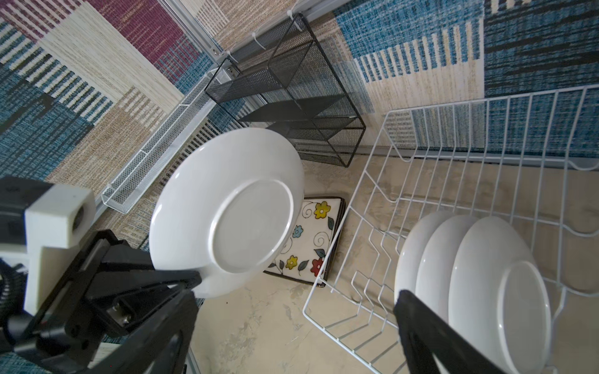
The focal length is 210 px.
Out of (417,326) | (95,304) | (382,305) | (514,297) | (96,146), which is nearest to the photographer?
(417,326)

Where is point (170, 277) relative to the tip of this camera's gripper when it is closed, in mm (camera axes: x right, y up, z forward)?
(-119, -30, 103)

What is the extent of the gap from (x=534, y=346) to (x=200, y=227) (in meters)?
0.388

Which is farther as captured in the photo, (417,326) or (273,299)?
(273,299)

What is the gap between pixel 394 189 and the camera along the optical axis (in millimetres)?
521

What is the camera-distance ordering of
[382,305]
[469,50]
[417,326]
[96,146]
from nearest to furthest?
[417,326]
[469,50]
[382,305]
[96,146]

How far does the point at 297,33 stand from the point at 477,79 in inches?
13.18

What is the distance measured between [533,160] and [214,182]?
550mm

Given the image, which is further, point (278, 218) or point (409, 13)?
point (409, 13)

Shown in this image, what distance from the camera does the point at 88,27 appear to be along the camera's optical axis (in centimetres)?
49.9

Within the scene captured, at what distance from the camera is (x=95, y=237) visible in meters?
0.206

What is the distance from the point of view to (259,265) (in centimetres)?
27.0

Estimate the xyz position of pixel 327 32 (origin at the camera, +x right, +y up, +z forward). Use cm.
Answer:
(6.6, 29.8, 44.1)

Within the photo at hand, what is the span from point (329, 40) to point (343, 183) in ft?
1.118

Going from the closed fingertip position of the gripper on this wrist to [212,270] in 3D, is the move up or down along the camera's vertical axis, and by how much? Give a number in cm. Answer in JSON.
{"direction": "down", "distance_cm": 3.3}

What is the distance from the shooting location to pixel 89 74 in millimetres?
514

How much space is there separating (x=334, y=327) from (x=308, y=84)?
565mm

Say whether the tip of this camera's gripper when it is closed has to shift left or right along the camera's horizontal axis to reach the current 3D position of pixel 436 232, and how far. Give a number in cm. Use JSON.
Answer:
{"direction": "right", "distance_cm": 17.1}

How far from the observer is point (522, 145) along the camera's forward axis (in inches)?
15.56

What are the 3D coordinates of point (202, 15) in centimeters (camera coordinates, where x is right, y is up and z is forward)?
(-25.9, 43.7, 58.2)

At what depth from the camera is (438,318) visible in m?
0.075

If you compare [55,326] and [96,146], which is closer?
[55,326]

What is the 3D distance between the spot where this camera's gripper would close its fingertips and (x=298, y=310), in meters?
0.465

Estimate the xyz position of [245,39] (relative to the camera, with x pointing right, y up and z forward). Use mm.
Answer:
(-124, 333, 515)

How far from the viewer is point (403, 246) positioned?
0.865 feet

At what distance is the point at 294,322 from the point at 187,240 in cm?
39.7

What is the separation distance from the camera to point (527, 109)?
35.8 centimetres
